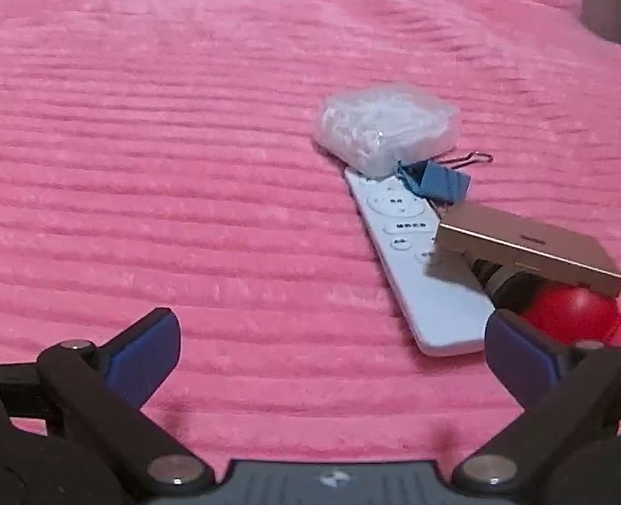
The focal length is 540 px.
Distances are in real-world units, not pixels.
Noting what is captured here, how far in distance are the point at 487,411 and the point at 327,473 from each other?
0.156 metres

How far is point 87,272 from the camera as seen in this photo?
8.86 inches

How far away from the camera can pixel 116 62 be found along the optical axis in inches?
14.65

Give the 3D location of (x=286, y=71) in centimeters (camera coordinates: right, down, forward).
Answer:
(-1.9, -13.5, 38.8)

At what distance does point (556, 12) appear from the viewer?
0.637 meters

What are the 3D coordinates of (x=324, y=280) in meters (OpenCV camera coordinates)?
(0.006, 0.013, 0.246)

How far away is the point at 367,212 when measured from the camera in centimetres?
27.4

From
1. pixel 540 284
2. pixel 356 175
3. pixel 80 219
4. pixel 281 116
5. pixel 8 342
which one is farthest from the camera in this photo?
pixel 281 116

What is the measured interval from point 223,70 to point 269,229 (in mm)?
174

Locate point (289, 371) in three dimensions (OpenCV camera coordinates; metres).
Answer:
(-0.008, 0.046, 0.207)

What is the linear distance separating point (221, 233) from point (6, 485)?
8.05 inches

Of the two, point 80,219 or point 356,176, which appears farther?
point 356,176

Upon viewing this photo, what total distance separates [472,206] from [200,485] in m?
0.221

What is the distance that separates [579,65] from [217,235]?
0.432 meters

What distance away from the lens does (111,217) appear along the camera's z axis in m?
0.253

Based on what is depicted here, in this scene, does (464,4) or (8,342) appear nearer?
(8,342)

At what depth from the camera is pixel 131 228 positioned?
0.819ft

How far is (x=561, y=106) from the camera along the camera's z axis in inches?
15.88

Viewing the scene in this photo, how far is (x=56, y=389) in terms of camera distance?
82mm

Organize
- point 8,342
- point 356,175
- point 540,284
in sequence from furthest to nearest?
point 356,175 > point 540,284 > point 8,342

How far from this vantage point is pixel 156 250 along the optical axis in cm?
24.2

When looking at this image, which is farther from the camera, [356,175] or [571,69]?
[571,69]

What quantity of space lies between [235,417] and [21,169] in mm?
187
